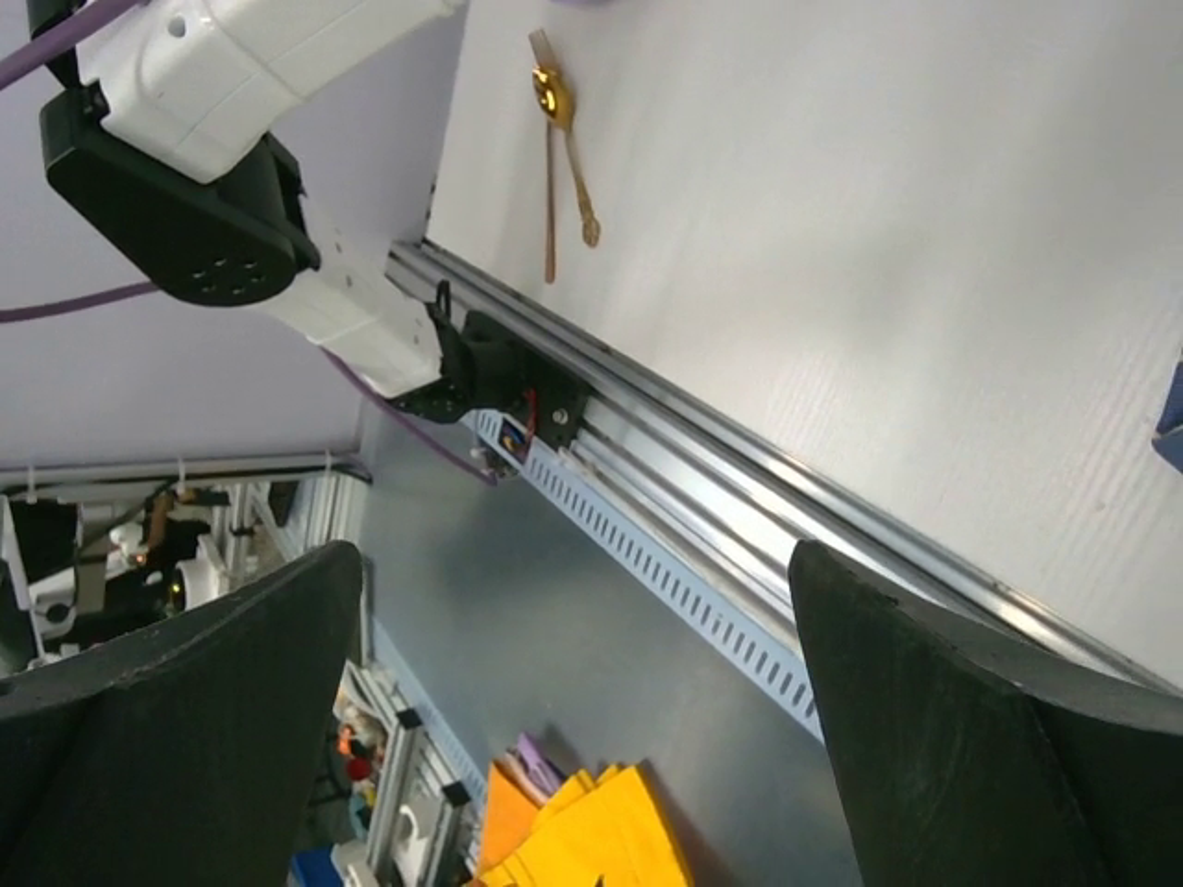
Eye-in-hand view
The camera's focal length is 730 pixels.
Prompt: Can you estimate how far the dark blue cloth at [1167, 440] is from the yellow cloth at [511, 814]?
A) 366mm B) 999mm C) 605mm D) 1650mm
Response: C

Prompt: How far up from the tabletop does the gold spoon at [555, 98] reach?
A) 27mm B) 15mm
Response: B

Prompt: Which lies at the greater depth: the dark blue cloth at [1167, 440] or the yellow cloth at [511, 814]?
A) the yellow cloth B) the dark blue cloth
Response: A

